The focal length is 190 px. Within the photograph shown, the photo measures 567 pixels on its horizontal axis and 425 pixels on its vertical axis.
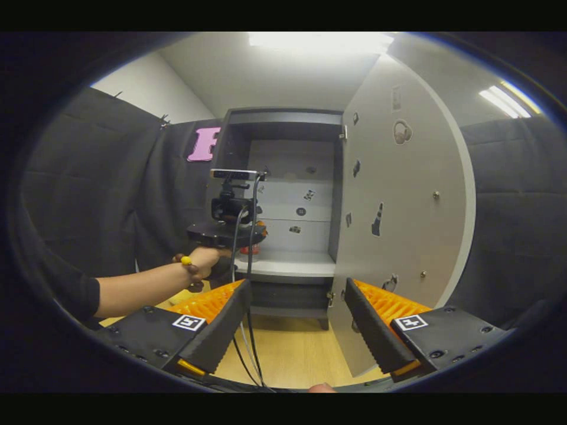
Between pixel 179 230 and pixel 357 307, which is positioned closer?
pixel 357 307

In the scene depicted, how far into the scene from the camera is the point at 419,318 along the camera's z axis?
0.201 ft

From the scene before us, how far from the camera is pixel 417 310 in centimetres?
7.8

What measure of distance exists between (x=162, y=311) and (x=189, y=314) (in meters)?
0.02

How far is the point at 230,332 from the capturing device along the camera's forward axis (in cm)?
9.8

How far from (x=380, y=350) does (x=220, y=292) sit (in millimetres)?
116

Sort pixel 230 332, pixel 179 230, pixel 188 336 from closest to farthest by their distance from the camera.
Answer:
1. pixel 188 336
2. pixel 230 332
3. pixel 179 230

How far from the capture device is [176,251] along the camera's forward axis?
2.800 feet

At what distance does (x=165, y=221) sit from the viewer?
2.738ft

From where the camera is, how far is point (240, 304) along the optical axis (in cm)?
13.0

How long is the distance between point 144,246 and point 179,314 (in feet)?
3.34

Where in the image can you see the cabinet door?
[404, 195]

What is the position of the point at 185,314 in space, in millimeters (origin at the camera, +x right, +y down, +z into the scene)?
(-60, 67, 86)

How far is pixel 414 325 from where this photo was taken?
0.06 metres

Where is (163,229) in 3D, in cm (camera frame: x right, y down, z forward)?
(-61.6, 9.6, 83.1)

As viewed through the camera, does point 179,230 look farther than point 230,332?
Yes

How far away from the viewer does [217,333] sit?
7.6 cm

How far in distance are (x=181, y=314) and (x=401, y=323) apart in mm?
112
